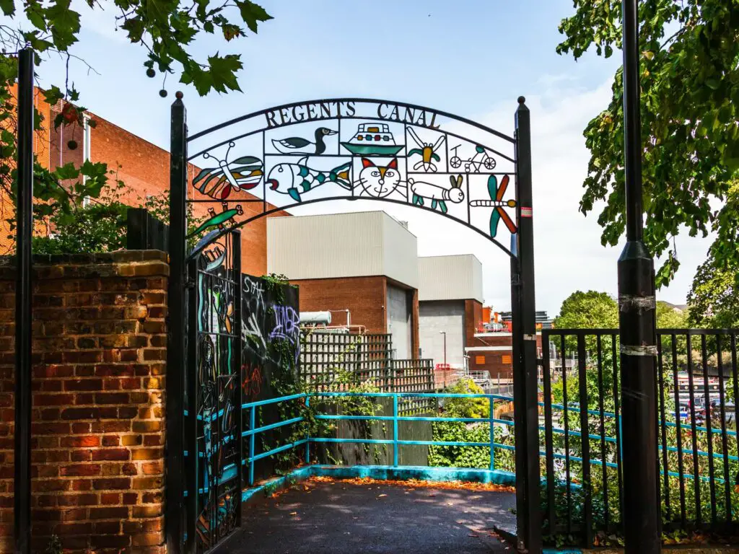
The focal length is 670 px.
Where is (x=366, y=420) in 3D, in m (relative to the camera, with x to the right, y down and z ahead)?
(-0.04, 2.40, 11.10)

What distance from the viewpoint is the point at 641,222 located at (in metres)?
3.51

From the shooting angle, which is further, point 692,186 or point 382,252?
point 382,252

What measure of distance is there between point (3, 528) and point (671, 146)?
5.95 m

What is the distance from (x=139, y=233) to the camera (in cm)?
487

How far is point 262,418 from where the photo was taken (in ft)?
28.0

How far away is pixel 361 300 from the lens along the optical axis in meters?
40.5

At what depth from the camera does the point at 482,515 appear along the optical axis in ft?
23.6

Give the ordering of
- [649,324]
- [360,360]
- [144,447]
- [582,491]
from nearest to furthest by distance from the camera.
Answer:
[649,324] → [144,447] → [582,491] → [360,360]

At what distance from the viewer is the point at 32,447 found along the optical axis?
461cm

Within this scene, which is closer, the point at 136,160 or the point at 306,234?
the point at 136,160

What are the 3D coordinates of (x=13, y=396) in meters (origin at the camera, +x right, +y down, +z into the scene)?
(-2.47, 0.83, 4.62)

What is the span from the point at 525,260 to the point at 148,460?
10.9 feet

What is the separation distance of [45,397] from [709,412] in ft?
16.0

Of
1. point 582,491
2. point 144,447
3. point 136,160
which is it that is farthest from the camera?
point 136,160

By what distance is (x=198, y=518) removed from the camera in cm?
524

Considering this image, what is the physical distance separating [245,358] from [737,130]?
5.77m

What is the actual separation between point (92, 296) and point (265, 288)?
4.56 m

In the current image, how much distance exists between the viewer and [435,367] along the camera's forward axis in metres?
54.8

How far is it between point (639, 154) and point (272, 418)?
659 cm

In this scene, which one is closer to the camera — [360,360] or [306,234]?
[360,360]

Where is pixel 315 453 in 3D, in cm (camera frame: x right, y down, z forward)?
(-83, 273, 1030)

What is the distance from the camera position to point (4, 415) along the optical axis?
462cm
